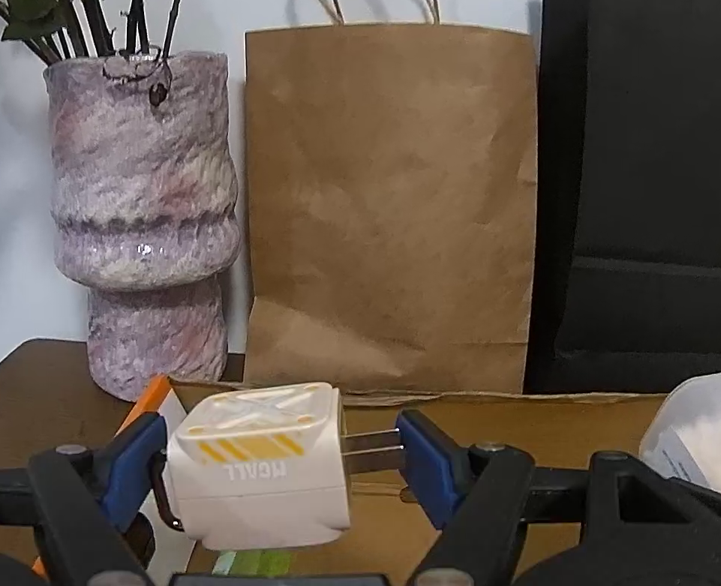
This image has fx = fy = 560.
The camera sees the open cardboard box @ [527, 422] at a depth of 29.2 cm.
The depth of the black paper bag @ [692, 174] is 31.7 cm.
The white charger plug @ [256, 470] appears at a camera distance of 12.1 cm.
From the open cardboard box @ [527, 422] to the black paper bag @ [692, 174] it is 19.5 cm.
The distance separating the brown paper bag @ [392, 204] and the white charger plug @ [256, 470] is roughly 27.2 cm.
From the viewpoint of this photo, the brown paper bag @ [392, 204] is 37.1 cm away.
